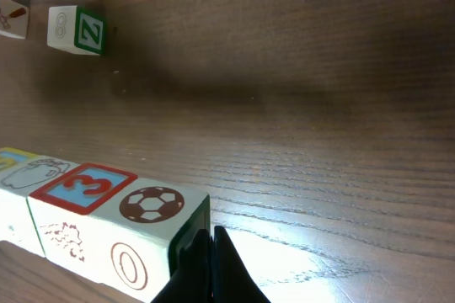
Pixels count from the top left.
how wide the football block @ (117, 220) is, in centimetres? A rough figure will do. 4
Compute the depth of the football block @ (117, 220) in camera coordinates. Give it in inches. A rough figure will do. 4
